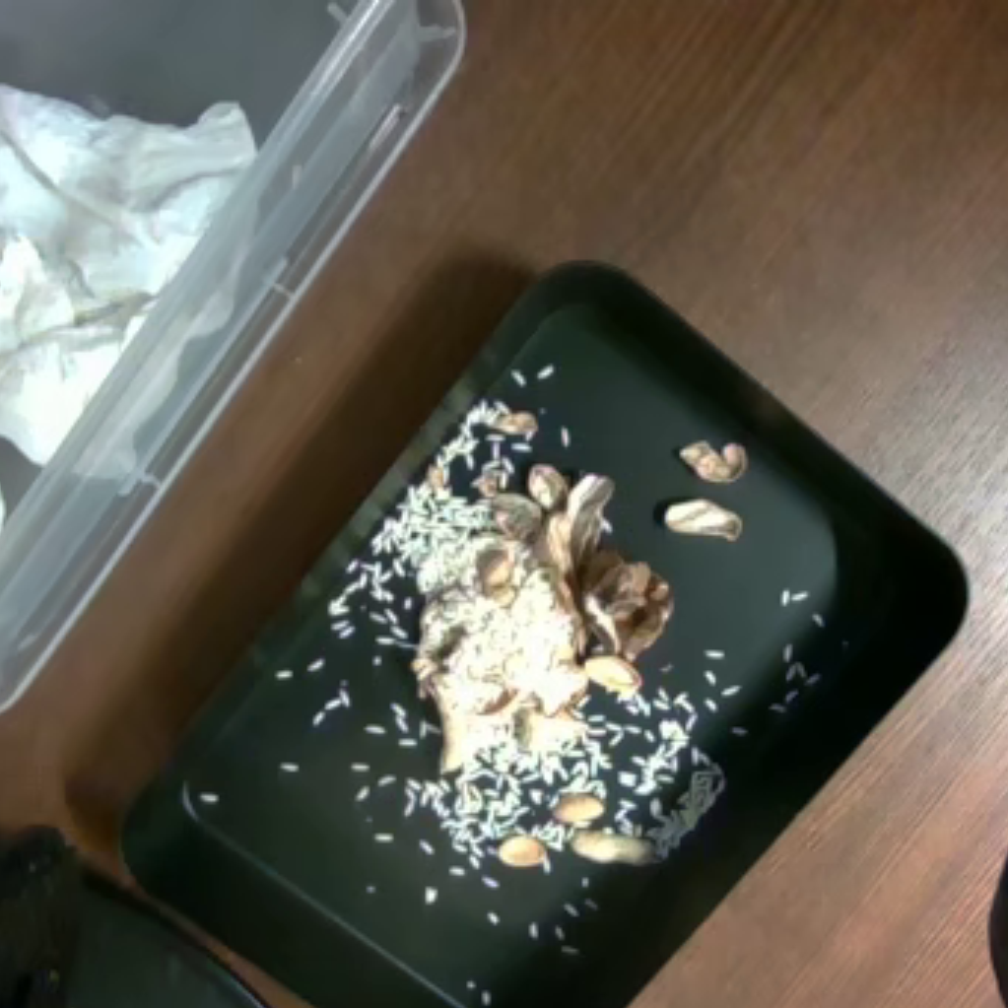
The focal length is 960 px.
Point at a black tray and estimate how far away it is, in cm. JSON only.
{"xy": [252, 846], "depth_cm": 37.7}
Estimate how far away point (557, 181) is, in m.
0.344
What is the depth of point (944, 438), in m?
0.360
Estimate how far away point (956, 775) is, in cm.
38.0
